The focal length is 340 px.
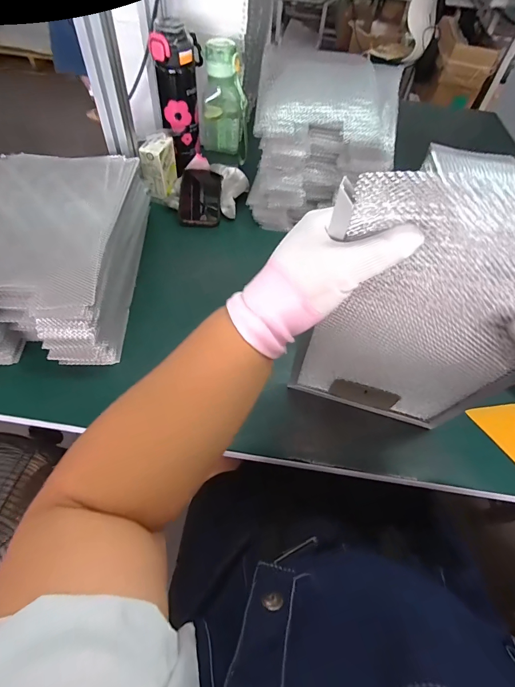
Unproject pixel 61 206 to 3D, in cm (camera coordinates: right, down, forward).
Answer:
(-29.1, -20.3, 50.7)

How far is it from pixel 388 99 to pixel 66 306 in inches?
22.82

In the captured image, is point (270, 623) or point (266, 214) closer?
point (270, 623)

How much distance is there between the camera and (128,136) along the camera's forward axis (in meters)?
0.59

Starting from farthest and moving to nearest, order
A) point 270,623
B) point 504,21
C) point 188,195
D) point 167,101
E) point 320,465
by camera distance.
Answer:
point 504,21 > point 188,195 > point 167,101 > point 320,465 > point 270,623

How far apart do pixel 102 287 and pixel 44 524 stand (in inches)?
11.91

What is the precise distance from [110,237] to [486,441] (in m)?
0.59

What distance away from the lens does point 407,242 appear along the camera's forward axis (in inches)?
8.50

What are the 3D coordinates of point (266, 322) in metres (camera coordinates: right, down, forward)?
(0.006, -0.014, 0.235)

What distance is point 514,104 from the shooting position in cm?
96.0

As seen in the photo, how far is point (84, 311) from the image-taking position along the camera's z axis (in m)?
0.41

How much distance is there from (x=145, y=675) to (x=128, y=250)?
0.53 meters

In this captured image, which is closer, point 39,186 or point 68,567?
point 68,567

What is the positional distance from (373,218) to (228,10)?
701 mm

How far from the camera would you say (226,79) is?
25.29 inches

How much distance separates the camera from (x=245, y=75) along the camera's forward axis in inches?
28.75

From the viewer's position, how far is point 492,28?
188.1 centimetres

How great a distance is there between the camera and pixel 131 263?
0.58 metres

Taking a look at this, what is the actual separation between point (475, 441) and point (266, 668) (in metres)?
0.42

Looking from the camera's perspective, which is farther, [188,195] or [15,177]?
[188,195]

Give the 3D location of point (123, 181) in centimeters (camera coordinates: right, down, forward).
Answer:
(-21.4, -25.9, 54.8)

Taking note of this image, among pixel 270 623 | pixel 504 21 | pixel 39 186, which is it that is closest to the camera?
pixel 270 623

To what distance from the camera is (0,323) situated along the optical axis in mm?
453
